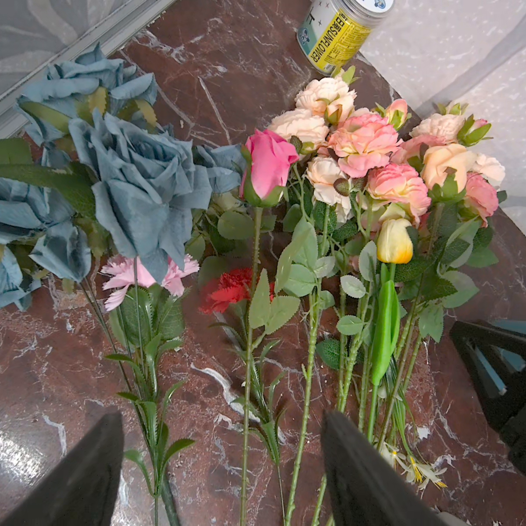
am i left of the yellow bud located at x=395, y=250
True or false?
True.
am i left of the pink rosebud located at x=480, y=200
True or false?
True.
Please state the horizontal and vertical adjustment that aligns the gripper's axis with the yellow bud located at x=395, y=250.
Right 17.3 centimeters and down 3.6 centimeters.
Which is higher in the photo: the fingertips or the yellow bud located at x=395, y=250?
The yellow bud located at x=395, y=250.
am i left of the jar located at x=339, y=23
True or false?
True.
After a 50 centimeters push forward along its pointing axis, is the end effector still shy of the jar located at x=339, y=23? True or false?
False.
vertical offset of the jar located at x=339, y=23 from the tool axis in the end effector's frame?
Up 16.7 centimeters.
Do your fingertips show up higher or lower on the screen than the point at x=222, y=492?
Higher.
